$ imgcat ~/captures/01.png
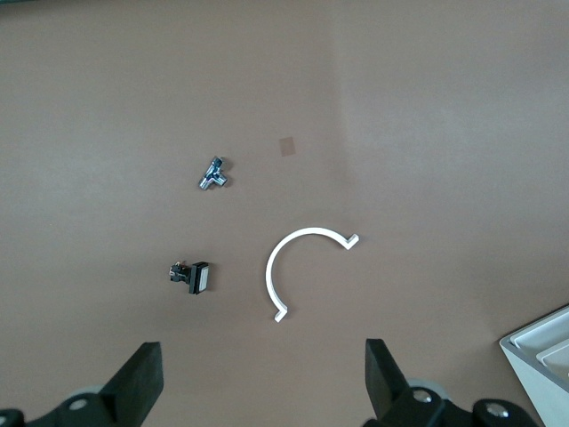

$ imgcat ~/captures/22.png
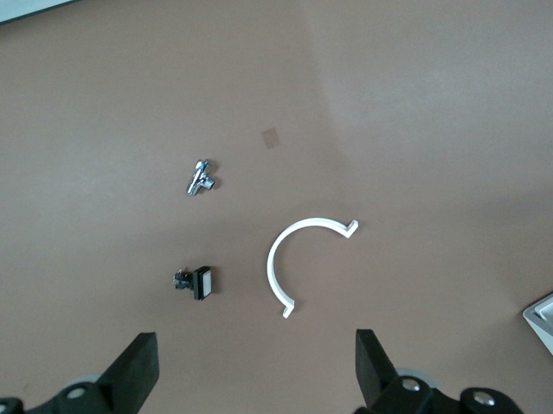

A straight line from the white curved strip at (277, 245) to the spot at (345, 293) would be 14.1 cm long.
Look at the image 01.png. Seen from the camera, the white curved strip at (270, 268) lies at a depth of 58.2 cm.
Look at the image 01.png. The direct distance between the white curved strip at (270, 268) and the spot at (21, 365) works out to 49.4 cm.
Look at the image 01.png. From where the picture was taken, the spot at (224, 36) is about 57.2 cm away.
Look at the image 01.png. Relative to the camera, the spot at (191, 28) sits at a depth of 57.3 cm.
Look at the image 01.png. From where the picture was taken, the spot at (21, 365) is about 62.5 cm away.
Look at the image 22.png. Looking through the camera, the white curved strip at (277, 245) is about 54.9 cm away.
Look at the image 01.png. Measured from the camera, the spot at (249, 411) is 61.5 cm away.
